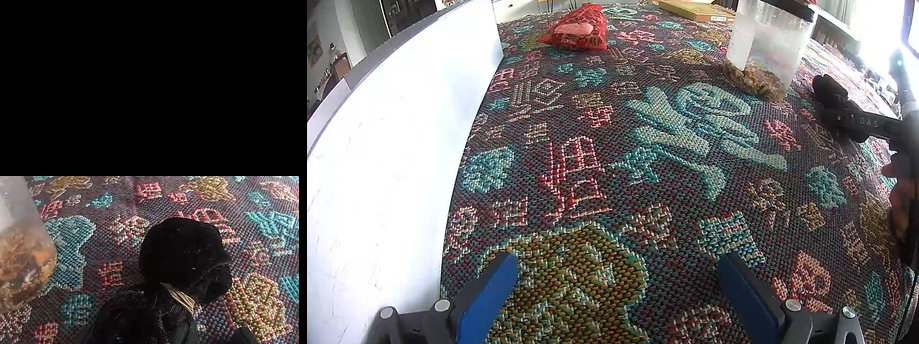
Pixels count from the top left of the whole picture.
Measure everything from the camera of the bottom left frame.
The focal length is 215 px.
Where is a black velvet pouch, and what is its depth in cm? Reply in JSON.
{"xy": [167, 300], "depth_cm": 9.8}
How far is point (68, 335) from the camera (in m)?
0.12
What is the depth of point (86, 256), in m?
0.16
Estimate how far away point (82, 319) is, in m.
0.12
